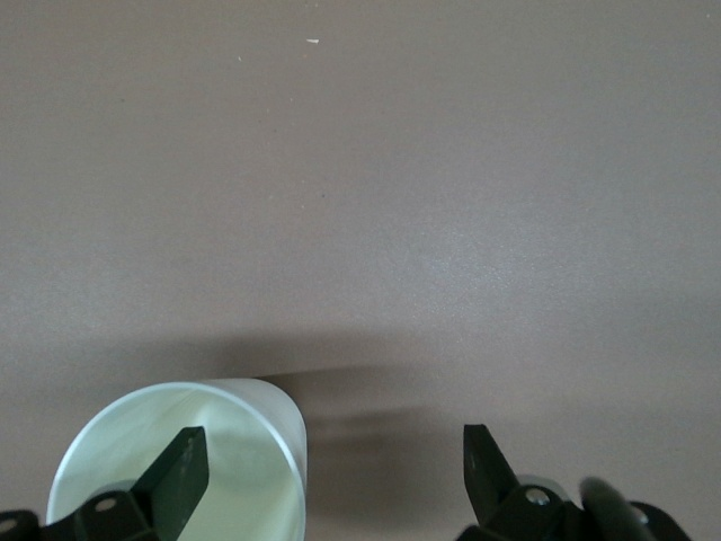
[request] how much to move the arm left or right and up or down so it lines up with the white cup
Answer in centimetres.
[reply] 4.0 centimetres left and 5.0 centimetres down, then it's aligned.
[request] how far do the fingers have to go forward to get to the white cup
Answer in centimetres.
[reply] Estimated 3.4 centimetres.
